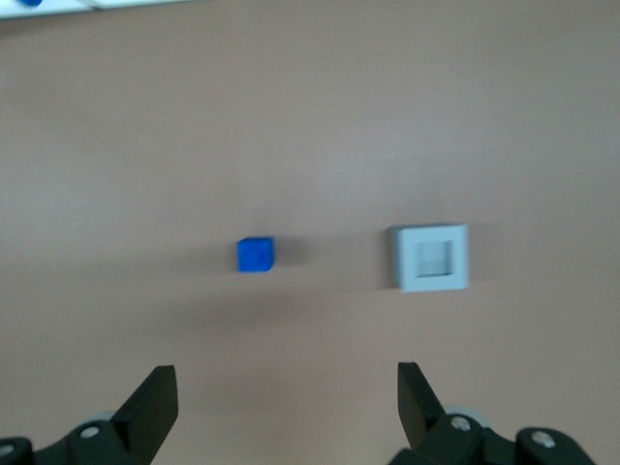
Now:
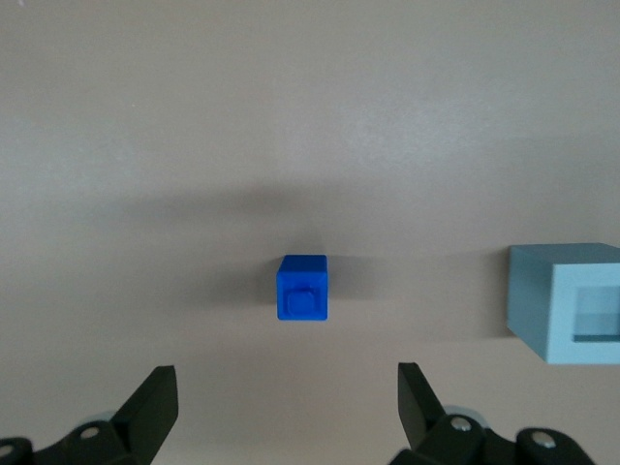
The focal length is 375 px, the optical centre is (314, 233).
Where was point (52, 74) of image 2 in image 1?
[98, 124]
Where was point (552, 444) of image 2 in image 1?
on the gripper
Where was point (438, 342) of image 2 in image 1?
[349, 293]
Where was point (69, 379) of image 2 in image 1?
[98, 329]
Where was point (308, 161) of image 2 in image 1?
[259, 175]
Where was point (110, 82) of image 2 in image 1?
[135, 129]
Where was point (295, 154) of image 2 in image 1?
[251, 171]
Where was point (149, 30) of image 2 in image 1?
[160, 97]
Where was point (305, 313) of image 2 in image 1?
[255, 265]
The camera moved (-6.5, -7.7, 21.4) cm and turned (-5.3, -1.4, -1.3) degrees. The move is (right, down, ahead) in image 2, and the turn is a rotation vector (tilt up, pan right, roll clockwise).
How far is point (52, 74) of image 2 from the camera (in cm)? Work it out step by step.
Match in image 1: (98, 124)
Lens distortion: small
With the camera's turn undone = (98, 124) rotated by (5.3, 1.4, 1.3) degrees = (106, 82)
Parallax in x = 106 - 52 = 54 px
Pixels from centre = 106 - 314 = -208 px
Depth = (focal length · move right - pixels from centre · move ahead) / parallax = (375 · (-6.5) - (-208) · 21.4) / 54 = (-2437.5 - (-4451.2)) / 54 = 2013.7 / 54 = 37.3 cm
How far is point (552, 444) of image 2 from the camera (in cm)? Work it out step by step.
Match in image 1: it moves with the camera, so can't triangulate
Depth by eye ≈ 8.8 cm
